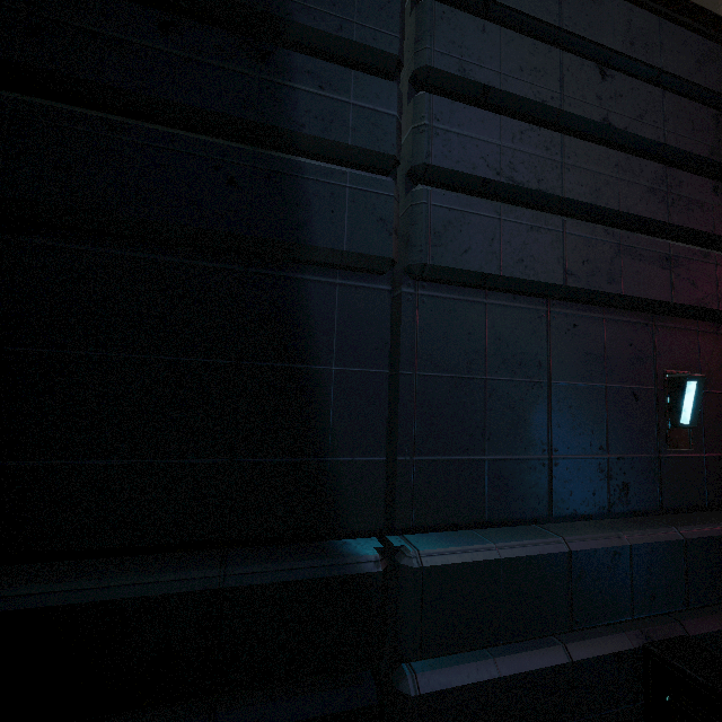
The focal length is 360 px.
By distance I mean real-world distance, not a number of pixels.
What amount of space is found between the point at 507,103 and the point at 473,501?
391 centimetres

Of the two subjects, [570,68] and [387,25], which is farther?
[570,68]

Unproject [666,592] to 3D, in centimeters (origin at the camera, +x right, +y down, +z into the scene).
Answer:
(305, 232, 361)

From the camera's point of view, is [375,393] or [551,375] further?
[551,375]

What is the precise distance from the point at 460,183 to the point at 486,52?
1.38 metres

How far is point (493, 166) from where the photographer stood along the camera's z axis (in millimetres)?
3432

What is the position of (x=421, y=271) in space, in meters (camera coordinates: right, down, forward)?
(0.53, -0.79, 3.18)

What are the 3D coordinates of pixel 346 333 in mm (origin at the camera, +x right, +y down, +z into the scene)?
(-121, -237, 3096)

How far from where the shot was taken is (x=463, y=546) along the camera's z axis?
311 centimetres

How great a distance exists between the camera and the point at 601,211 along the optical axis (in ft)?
12.6

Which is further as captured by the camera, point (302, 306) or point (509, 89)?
point (509, 89)

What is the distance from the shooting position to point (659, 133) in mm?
4156

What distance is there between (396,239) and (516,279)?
4.01 ft

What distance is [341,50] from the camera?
314 cm

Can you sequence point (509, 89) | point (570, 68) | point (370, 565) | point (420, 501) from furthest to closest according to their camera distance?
point (570, 68) → point (509, 89) → point (420, 501) → point (370, 565)

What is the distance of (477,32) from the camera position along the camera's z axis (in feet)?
11.5

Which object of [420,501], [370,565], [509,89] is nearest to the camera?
[370,565]

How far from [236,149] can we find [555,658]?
505 centimetres

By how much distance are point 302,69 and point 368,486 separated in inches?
137

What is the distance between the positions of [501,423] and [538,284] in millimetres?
1393

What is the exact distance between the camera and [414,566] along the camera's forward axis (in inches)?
113

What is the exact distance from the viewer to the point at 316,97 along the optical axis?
9.73 feet

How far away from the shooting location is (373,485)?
3.05 metres
